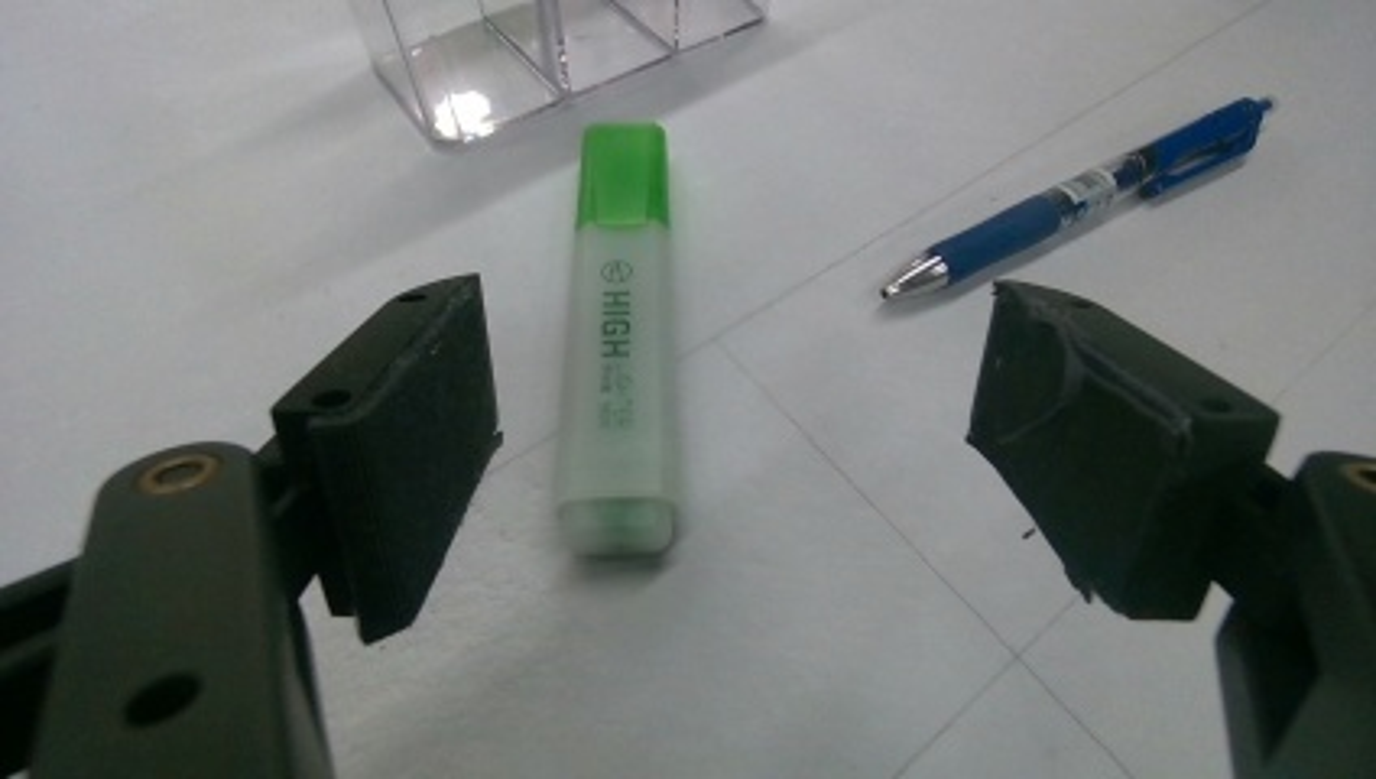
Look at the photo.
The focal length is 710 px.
Give your best guess for how wide the green highlighter is. (in centimeters) Digits only.
2.3
